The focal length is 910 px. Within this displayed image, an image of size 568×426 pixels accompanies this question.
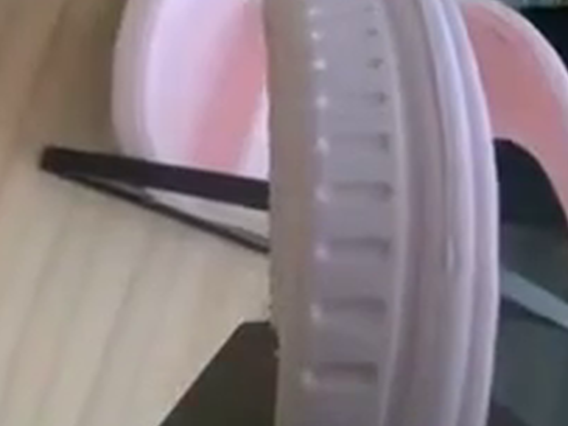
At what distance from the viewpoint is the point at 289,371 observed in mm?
78

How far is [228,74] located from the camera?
0.382 metres

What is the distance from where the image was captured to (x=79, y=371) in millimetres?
432

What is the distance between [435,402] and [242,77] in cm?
32.1

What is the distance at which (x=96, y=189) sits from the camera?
42.2cm

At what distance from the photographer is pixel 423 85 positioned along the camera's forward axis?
83 millimetres

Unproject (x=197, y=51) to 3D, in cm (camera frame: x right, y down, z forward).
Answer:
(-3.6, -6.5, 36.5)

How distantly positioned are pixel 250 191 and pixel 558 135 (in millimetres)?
235

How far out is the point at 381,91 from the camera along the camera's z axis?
3.26 inches

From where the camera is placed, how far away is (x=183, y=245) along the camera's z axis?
47.9cm

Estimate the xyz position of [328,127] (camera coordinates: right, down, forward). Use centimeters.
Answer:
(0.4, -0.8, 8.1)

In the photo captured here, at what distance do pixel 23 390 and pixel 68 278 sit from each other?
54 millimetres

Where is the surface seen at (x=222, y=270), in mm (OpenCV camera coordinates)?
(-35, 32, 509)

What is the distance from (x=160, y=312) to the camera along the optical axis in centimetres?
47.4

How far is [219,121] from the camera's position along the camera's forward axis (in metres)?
0.381

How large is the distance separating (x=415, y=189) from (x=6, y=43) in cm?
32.3
